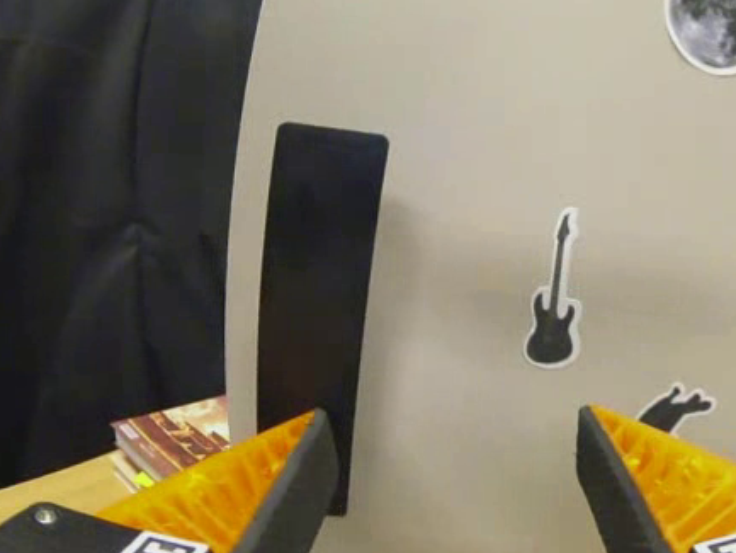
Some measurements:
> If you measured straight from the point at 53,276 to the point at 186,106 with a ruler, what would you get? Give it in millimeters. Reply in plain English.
About 453 mm, straight-line.
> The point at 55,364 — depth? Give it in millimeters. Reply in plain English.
990 mm from the camera.
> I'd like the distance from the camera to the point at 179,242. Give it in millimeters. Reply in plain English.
I'd say 1032 mm.
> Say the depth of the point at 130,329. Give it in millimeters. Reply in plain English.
Roughly 1076 mm.
